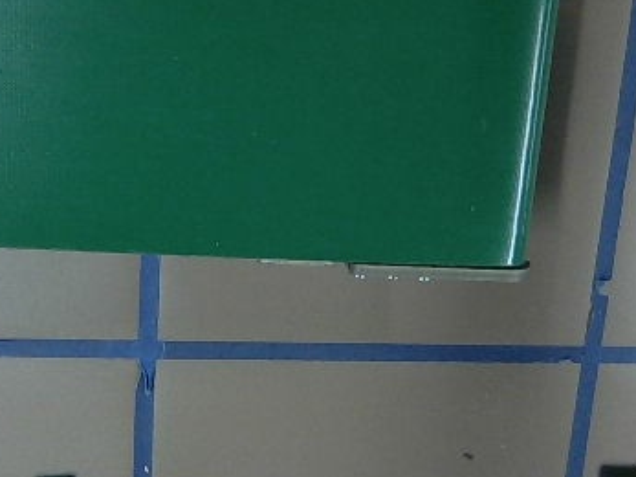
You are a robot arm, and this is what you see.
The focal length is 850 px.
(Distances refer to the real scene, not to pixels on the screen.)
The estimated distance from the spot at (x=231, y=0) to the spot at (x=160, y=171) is 2.9 inches.
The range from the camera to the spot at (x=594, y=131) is 17.3 inches.
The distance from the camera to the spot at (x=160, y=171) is 13.5 inches.
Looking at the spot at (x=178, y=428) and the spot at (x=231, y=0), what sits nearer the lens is the spot at (x=231, y=0).
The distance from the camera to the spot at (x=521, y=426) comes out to 19.0 inches.
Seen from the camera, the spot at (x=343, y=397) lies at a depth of 18.3 inches.
